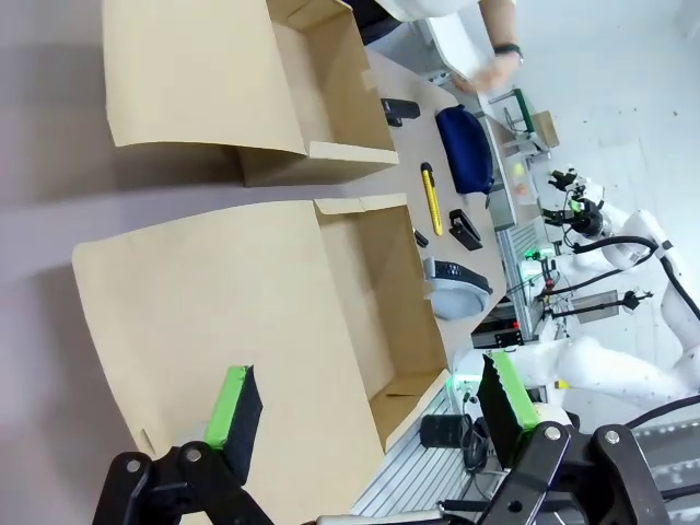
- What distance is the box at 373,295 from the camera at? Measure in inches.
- Maybe 20.9 inches.
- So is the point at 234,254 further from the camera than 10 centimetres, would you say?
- yes
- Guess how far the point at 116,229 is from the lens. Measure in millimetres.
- Its depth is about 268 millimetres.
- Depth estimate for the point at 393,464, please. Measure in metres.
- The point at 393,464 sits about 0.731 metres away.
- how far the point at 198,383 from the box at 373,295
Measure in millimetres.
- 340 millimetres
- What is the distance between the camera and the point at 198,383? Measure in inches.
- It's 8.5 inches away.
